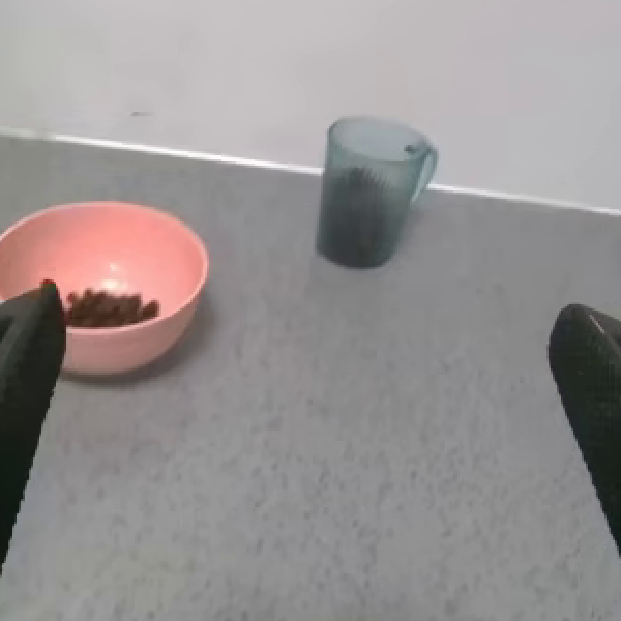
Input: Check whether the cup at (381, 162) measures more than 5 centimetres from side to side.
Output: yes
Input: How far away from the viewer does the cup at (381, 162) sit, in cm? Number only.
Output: 52.9
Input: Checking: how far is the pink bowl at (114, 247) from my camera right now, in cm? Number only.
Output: 51.8
